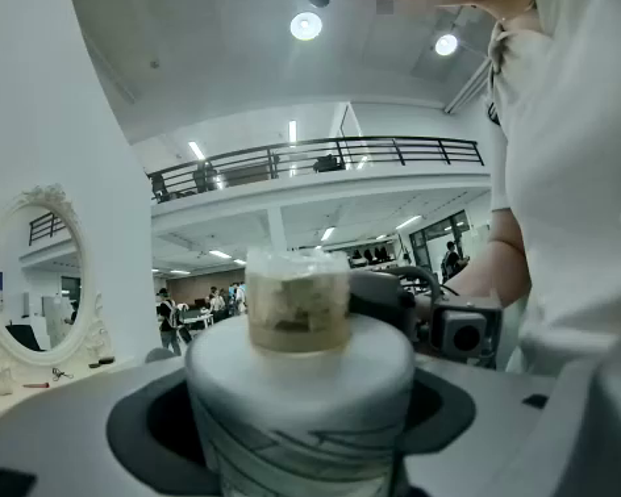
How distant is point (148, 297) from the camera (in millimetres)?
1058

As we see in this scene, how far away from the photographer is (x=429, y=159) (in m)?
3.719

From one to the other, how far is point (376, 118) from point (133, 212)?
499.9 cm

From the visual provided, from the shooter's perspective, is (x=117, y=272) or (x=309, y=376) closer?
(x=309, y=376)

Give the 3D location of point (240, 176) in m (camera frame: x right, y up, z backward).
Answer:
(-1.291, 1.343, -3.422)

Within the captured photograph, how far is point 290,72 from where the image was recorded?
3.356 meters

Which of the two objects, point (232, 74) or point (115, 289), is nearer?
point (115, 289)

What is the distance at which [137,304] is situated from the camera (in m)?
0.930

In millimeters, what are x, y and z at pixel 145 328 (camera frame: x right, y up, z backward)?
(-1027, -505, -954)

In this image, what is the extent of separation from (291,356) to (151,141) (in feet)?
20.027

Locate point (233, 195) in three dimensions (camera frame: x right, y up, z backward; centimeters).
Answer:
(-126.8, 89.5, -308.4)

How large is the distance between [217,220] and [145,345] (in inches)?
105.57

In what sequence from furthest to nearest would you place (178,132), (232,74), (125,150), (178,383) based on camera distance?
(178,132), (232,74), (125,150), (178,383)

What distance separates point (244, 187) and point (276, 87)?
254.2cm

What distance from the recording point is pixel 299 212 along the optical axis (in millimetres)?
3684

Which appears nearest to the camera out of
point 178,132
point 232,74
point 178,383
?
point 178,383

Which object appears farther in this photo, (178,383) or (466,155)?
(466,155)

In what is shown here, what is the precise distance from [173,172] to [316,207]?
3.068 m

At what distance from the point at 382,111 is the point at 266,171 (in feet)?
10.775

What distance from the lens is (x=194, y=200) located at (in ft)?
9.970

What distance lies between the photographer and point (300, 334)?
7.7 cm

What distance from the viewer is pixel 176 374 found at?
2.59 inches

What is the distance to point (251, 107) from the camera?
3.810 metres
